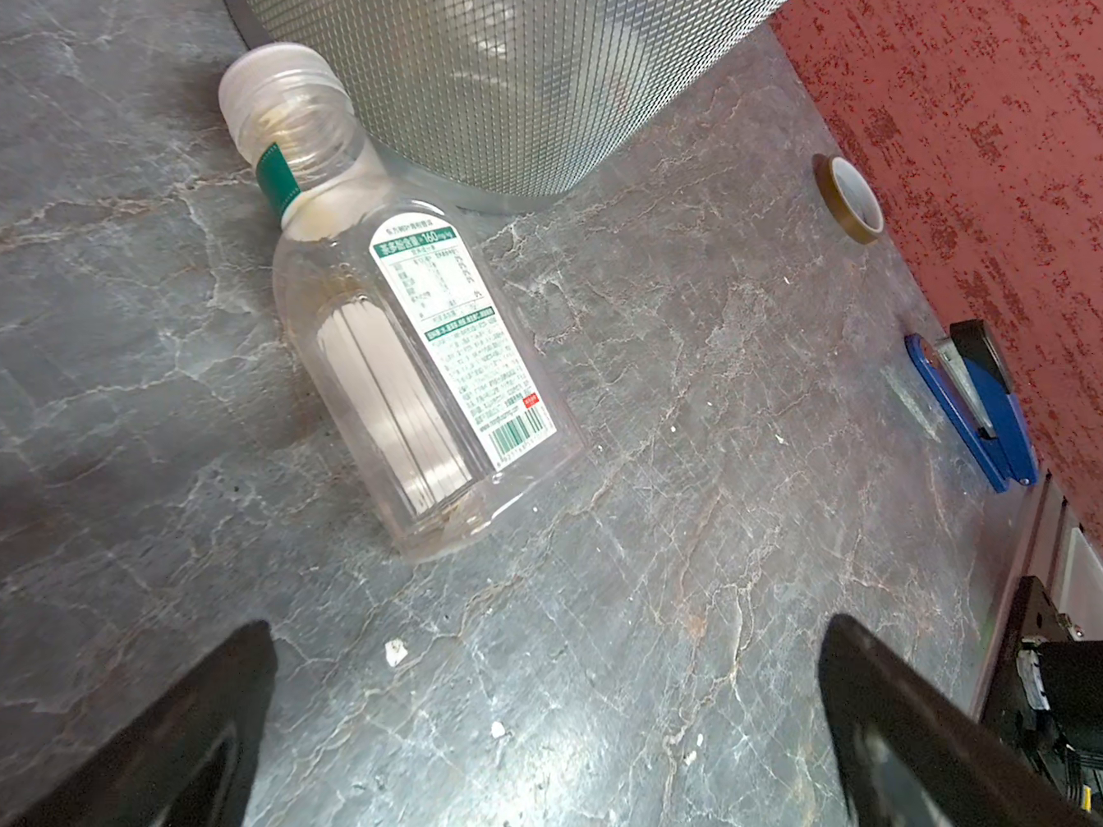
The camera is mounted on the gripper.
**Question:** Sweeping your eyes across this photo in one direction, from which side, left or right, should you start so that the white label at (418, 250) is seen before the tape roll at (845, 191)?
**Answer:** Left

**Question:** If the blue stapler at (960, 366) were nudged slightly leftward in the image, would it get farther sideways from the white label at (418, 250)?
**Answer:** No

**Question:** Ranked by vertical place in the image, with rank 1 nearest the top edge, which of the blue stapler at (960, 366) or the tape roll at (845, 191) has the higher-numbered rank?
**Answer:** The blue stapler

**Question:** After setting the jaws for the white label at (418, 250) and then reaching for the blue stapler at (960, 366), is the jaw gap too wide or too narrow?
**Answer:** Too narrow

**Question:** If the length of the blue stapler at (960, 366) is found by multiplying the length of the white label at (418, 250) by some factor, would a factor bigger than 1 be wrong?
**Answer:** No

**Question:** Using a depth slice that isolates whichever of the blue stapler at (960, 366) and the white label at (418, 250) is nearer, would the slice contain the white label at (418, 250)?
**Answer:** Yes

